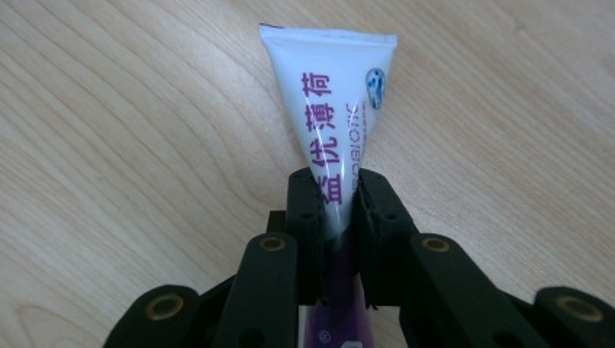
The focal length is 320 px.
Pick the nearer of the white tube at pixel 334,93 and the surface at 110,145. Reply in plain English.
It looks like the white tube at pixel 334,93 is nearer.
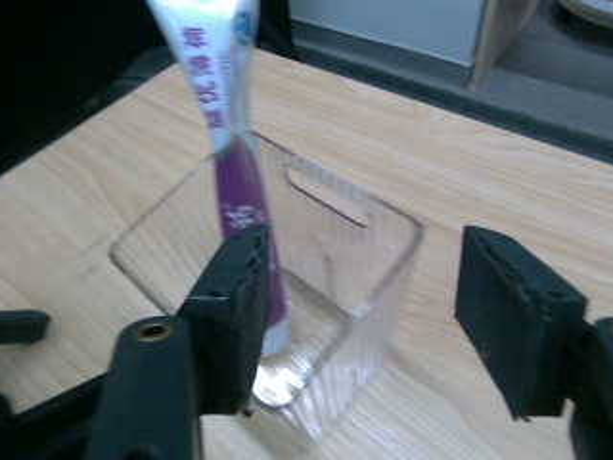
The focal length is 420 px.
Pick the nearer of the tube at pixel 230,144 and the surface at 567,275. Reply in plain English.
It looks like the tube at pixel 230,144 is nearer.
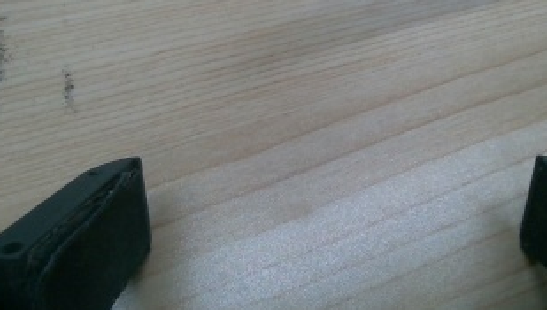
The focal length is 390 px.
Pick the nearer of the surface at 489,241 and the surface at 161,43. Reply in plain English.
It looks like the surface at 489,241 is nearer.
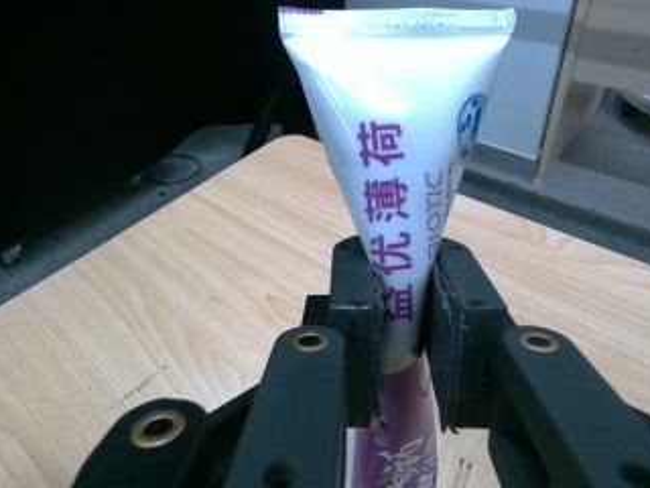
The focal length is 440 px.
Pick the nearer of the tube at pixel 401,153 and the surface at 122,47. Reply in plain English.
It looks like the tube at pixel 401,153 is nearer.
